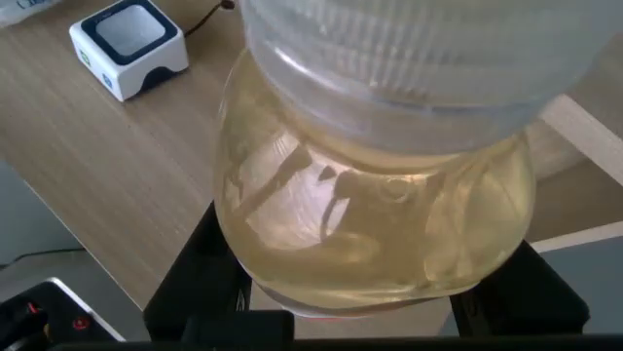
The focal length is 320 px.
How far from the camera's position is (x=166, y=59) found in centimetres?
42.5

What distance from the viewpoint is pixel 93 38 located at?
15.31 inches

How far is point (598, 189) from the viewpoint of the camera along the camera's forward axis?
342mm

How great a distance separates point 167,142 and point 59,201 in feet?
0.442

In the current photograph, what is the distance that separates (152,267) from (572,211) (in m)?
0.473

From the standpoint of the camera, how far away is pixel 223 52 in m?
0.509

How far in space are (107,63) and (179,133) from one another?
0.114 m

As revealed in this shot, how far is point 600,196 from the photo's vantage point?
33.5cm

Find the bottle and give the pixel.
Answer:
(380,186)

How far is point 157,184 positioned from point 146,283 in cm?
11.7

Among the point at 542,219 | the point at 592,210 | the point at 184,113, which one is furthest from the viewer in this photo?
the point at 184,113

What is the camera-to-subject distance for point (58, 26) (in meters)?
0.447

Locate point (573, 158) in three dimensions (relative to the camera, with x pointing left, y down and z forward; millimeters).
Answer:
(-331, -18, 398)

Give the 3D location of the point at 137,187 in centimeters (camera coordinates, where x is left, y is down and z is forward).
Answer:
(21.1, 1.8, 38.4)

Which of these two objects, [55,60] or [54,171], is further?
[55,60]

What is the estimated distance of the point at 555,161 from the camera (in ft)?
1.363

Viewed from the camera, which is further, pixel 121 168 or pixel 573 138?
pixel 121 168

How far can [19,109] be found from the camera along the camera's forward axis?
1.264ft
